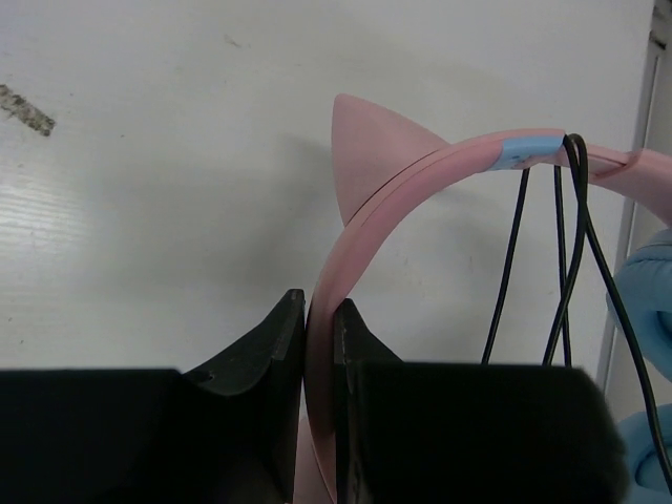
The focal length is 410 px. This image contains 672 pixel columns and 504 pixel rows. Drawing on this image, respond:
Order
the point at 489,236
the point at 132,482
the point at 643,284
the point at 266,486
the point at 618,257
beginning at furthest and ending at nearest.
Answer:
the point at 618,257
the point at 489,236
the point at 643,284
the point at 266,486
the point at 132,482

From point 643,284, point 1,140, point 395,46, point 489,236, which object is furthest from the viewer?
point 489,236

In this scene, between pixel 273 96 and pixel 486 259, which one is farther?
pixel 486 259

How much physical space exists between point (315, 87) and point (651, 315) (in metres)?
0.220

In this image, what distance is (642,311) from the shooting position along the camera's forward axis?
0.526ft

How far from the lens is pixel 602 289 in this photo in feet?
1.519

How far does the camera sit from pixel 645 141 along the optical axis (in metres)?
0.511

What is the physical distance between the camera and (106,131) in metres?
0.213

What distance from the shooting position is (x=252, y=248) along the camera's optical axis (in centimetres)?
25.8

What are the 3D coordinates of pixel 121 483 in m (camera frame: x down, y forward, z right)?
(0.017, 0.030, -0.016)

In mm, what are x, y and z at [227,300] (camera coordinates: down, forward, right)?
(28, 253, -67)

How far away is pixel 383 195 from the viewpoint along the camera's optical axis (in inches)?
4.64

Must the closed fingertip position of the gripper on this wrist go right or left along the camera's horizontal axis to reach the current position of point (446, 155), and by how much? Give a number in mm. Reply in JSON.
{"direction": "right", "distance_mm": 40}

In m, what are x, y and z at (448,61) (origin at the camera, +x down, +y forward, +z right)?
(-0.152, 0.321, 0.088)

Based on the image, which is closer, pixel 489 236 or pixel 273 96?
pixel 273 96

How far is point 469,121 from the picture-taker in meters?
0.337

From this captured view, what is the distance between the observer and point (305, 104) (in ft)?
0.872

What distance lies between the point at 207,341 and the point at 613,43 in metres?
0.493

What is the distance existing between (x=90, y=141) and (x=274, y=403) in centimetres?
19.6

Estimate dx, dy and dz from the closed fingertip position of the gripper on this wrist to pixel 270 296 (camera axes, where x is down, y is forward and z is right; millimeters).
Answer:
(10, 117, -36)

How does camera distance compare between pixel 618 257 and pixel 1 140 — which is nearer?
pixel 1 140

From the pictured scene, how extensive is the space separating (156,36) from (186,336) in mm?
168

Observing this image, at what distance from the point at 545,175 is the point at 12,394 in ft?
1.423

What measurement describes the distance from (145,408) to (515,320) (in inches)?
15.97

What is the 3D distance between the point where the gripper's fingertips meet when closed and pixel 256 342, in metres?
0.055

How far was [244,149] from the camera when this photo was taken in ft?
0.819

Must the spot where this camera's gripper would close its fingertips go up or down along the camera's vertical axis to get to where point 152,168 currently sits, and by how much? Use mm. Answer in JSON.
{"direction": "up", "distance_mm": 65}
